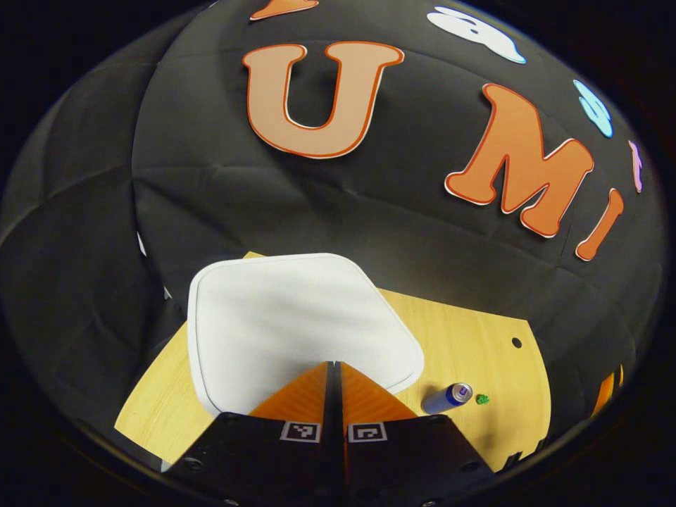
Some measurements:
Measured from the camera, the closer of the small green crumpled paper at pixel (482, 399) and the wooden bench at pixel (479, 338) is the small green crumpled paper.
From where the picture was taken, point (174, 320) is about 0.732 meters away.
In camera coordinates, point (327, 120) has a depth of 0.362 meters.
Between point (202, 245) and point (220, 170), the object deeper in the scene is point (202, 245).
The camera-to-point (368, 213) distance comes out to 0.496 meters.
